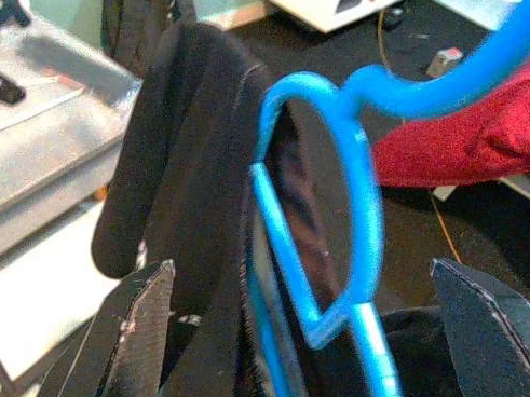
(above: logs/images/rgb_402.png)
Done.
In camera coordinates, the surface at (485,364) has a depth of 8.4 centimetres.
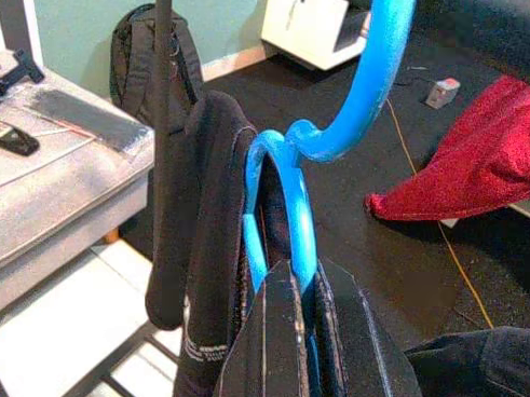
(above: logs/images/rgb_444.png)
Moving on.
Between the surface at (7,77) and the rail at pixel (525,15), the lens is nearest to the rail at pixel (525,15).
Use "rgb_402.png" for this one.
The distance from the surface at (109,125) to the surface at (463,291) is 85.9 centimetres.
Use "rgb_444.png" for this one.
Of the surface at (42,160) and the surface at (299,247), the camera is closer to the surface at (299,247).
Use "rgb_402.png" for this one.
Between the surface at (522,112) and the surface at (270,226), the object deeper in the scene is the surface at (522,112).
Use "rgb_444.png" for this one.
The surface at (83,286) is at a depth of 104.0 centimetres.
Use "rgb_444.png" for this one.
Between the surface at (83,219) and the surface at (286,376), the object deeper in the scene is the surface at (83,219).
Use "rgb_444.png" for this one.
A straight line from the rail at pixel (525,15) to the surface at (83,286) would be 109.9 centimetres long.
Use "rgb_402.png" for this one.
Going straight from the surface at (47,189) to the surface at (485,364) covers 85.3 centimetres.
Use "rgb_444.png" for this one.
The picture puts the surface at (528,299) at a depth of 123.0 centimetres.
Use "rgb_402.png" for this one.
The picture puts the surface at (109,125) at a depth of 86.2 centimetres.
